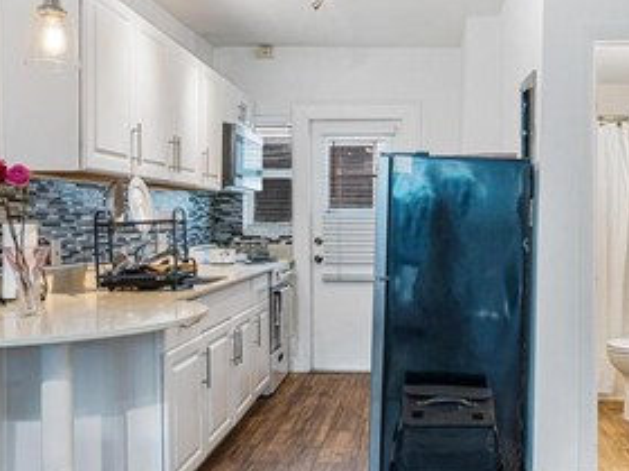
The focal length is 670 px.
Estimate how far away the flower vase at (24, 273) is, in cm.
239.6
